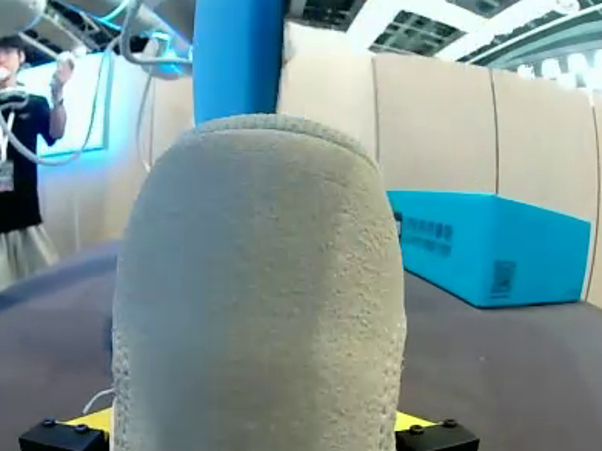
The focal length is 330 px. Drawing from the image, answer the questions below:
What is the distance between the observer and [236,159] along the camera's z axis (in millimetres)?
65

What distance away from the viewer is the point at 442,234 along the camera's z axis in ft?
1.484

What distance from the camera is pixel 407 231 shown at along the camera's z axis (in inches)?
22.03

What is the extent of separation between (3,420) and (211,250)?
0.174 metres

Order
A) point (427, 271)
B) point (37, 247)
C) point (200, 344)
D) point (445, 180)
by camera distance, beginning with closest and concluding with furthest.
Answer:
1. point (200, 344)
2. point (427, 271)
3. point (37, 247)
4. point (445, 180)

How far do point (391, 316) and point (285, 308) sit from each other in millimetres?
25

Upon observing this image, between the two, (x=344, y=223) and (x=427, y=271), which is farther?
(x=427, y=271)

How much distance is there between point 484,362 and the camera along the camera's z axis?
22.0 cm

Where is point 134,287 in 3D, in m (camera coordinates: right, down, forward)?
(-0.034, 0.012, 0.060)

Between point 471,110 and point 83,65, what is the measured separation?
238.4 centimetres

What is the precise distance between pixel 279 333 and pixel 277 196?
2.6 cm

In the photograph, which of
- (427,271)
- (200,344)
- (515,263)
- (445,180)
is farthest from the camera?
(445,180)

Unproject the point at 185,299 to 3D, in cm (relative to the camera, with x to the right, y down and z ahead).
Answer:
(-2.2, 1.4, 5.8)

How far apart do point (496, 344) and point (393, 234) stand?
26.8 centimetres

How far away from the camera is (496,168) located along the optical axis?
1768 mm

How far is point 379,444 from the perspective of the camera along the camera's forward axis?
0.057m

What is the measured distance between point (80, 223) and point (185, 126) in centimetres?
85.3

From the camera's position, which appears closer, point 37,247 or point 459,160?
point 37,247

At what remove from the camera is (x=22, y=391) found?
0.124 metres

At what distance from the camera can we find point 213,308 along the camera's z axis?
57mm

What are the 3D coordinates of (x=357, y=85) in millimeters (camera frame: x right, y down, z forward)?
(366, -863, 1840)

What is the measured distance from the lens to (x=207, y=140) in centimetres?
6.6

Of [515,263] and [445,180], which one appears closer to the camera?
[515,263]
